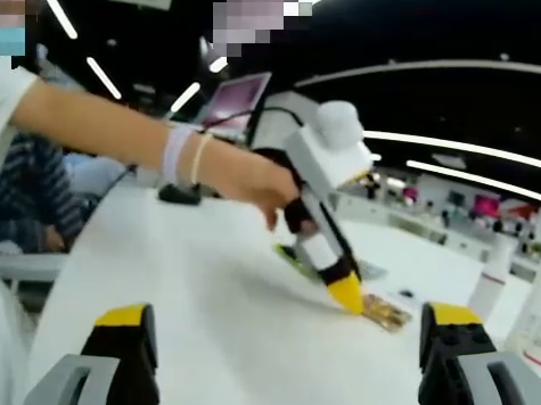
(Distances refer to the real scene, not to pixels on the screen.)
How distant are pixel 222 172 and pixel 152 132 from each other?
0.092m

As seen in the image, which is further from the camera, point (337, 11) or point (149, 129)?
point (337, 11)

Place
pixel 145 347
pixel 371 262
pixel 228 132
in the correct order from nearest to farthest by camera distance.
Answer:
1. pixel 145 347
2. pixel 371 262
3. pixel 228 132

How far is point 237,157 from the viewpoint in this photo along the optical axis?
9.26 inches

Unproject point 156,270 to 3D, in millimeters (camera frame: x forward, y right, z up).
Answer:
(216, -114, -67)

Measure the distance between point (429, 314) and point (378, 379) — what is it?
0.091 m

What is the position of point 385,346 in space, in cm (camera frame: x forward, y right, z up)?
(17.0, 10.0, -13.0)

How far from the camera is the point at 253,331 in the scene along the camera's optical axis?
16.9cm

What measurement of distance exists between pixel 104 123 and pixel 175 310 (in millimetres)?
211

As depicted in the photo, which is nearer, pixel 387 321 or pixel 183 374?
pixel 183 374

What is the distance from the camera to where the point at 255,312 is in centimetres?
19.6

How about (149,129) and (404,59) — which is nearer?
(149,129)

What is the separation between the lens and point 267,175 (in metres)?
0.227

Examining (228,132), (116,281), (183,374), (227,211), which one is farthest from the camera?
(228,132)

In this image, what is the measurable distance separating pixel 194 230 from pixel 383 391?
322 millimetres

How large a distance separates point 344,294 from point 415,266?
339 millimetres

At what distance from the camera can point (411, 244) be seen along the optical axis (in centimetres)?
69.4

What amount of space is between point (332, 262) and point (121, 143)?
0.248 metres

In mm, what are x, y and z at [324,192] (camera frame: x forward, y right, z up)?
(210, 47, 9)

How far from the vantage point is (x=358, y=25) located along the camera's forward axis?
7.196 feet

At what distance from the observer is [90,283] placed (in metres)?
0.152

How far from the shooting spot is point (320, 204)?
247 mm

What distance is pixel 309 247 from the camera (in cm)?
20.6
